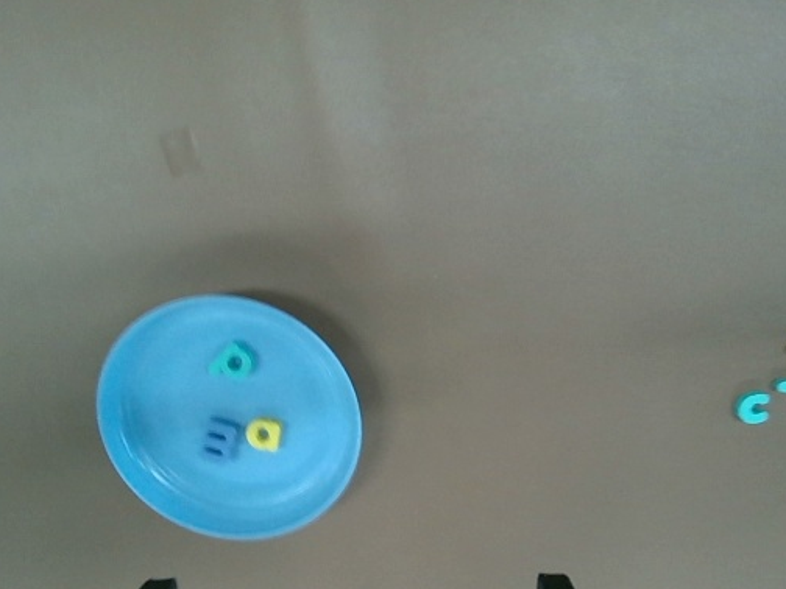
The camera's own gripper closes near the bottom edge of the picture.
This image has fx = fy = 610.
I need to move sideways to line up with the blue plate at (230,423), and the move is 12 centimeters left.
